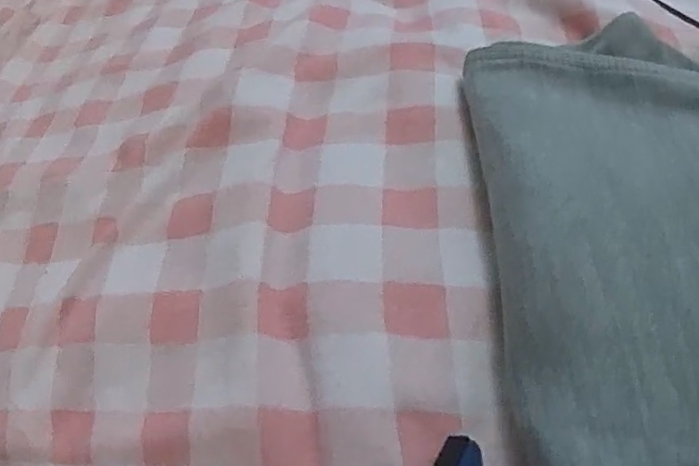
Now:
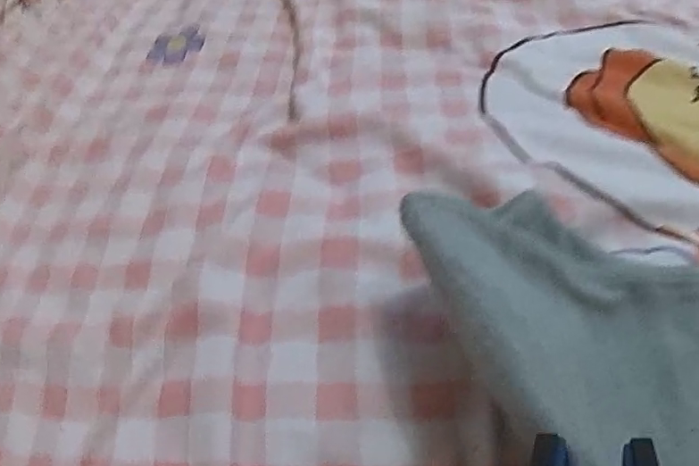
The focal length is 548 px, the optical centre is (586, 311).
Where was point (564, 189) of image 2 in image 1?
[664, 19]
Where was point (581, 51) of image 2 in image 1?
out of view
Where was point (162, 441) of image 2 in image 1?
[170, 265]
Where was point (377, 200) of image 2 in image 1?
[452, 15]
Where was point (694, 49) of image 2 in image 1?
out of view
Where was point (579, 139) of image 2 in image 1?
out of view
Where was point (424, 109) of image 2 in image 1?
out of view
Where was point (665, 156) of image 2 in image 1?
out of view
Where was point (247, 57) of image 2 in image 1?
out of view
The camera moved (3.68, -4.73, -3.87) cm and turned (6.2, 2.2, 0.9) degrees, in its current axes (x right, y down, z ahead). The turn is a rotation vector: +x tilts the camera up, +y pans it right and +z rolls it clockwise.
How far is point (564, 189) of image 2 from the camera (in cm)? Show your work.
Same point in image 1: (664, 19)
Lens distortion: too large to triangulate
Estimated depth ~ 27.8 cm
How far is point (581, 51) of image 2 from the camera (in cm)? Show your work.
Same point in image 1: out of view, so can't triangulate
Estimated depth ~ 38.5 cm
